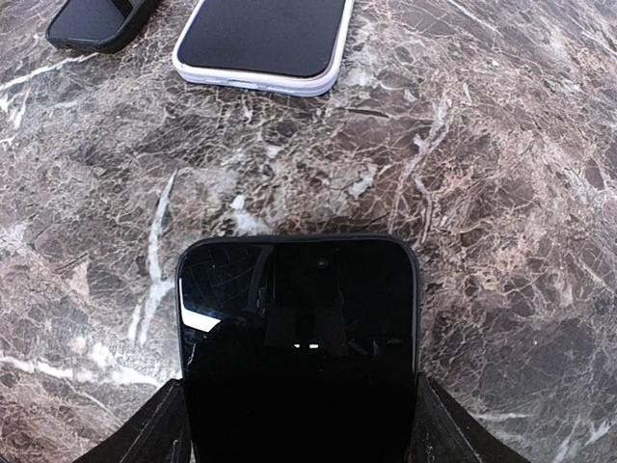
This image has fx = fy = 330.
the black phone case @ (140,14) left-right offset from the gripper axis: 0.09 meters to the left
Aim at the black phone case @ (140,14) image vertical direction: Up
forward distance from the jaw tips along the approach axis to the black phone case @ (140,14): 0.11 meters
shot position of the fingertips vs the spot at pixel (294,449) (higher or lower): Higher
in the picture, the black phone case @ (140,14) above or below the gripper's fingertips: Above
